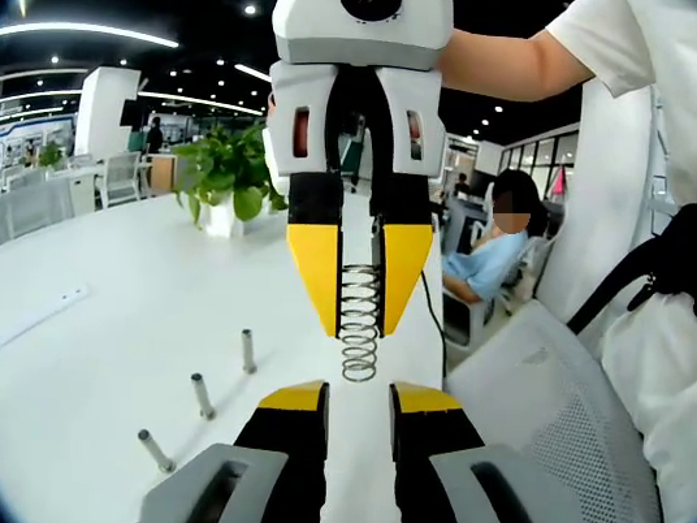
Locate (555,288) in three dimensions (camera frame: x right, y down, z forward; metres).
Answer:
(2.173, 0.272, 2.287)

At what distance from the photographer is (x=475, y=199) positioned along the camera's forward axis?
129.09 inches

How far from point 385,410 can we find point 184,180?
2.437 feet

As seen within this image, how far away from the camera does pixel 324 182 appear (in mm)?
107

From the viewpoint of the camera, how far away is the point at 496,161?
17.857 ft

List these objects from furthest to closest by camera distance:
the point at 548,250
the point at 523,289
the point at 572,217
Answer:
the point at 523,289 → the point at 548,250 → the point at 572,217

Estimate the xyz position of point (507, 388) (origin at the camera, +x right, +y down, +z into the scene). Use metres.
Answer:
(0.167, 0.133, 0.233)

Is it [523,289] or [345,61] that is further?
[523,289]

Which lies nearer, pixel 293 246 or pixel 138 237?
pixel 293 246

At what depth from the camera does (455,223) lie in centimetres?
259.9

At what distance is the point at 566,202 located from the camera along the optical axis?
2.13 metres

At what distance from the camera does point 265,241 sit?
70.2cm

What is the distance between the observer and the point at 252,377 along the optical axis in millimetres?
284

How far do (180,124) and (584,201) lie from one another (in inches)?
286.44

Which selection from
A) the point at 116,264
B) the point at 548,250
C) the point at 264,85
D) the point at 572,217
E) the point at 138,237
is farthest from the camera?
the point at 264,85

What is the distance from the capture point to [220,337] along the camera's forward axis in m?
0.33

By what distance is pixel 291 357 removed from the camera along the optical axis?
0.33 m

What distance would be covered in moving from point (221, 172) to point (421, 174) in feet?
1.97

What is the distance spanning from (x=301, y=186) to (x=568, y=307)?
2.88 meters

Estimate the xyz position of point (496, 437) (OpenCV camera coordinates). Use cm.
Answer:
(14.7, 17.7, 20.5)

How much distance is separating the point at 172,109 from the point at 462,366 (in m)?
6.99

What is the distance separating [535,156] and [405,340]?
5393mm

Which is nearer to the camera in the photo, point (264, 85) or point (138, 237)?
point (138, 237)
